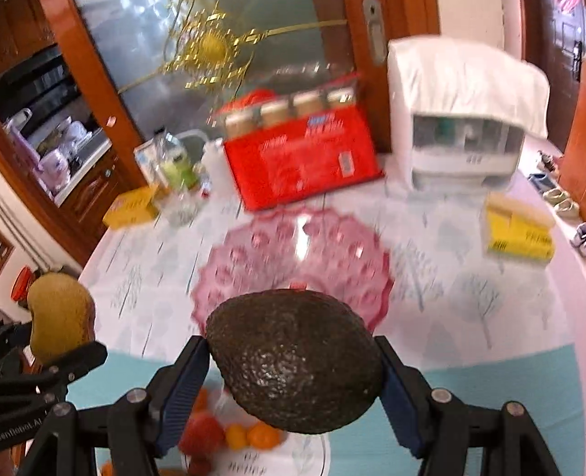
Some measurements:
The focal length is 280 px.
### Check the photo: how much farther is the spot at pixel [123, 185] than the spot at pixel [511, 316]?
~127.3 cm

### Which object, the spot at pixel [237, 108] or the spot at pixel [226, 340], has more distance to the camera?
the spot at pixel [237, 108]

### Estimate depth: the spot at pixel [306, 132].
~48.8 cm

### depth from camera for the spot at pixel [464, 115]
~32.9 cm

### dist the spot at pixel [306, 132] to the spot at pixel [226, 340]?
~46.0 cm

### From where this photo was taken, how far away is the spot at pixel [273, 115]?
~48.6 cm

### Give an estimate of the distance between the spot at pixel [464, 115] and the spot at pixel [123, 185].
~186.5 cm

